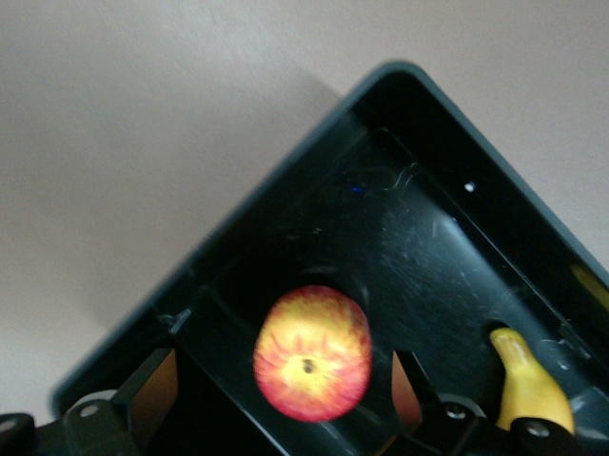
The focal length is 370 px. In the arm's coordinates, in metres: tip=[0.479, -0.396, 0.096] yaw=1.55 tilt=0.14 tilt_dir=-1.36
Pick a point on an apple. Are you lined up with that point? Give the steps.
Apple: pixel (314, 344)
Going straight down, the gripper lands at: (295, 342)
Gap right in the picture ≈ 0.010 m
Gap up in the picture ≈ -0.001 m
Picture right, in the arm's axes = (cos(yaw), sin(yaw)) = (cos(1.55), sin(1.55)) = (0.021, 1.000)
Picture up, in the arm's axes = (-sin(yaw), cos(yaw)) = (-1.000, 0.021)
Move = gap right × picture right + gap up × picture up = 0.010 × (0.021, 1.000) + (-0.001) × (-1.000, 0.021) = (0.001, 0.010) m
Goal = tip + move = (0.479, -0.396) + (0.001, 0.010) = (0.480, -0.386) m
Length of the move = √(0.001² + 0.010²) = 0.010 m
Lined up (within 0.02 m)? 0.010 < 0.02, so yes
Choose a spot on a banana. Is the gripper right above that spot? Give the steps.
Banana: pixel (534, 394)
Going straight down, the gripper lands at: (295, 342)
Gap right in the picture ≈ 0.139 m
Gap up in the picture ≈ -0.046 m
Picture right, in the arm's axes = (cos(yaw), sin(yaw)) = (cos(1.55), sin(1.55)) = (0.021, 1.000)
Picture up, in the arm's axes = (-sin(yaw), cos(yaw)) = (-1.000, 0.021)
Move = gap right × picture right + gap up × picture up = 0.139 × (0.021, 1.000) + (-0.046) × (-1.000, 0.021) = (0.049, 0.138) m
Goal = tip + move = (0.479, -0.396) + (0.049, 0.138) = (0.528, -0.258) m
Length of the move = √(0.049² + 0.138²) = 0.146 m
Lined up (within 0.02 m)? 0.146 ≥ 0.02, so no
